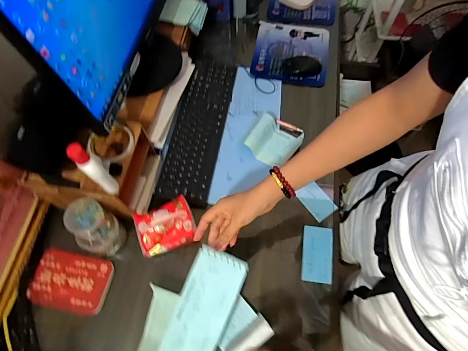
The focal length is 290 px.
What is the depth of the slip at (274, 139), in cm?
73.7
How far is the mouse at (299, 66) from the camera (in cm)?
85.8
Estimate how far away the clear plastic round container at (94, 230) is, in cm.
61.5
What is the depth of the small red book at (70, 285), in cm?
62.6
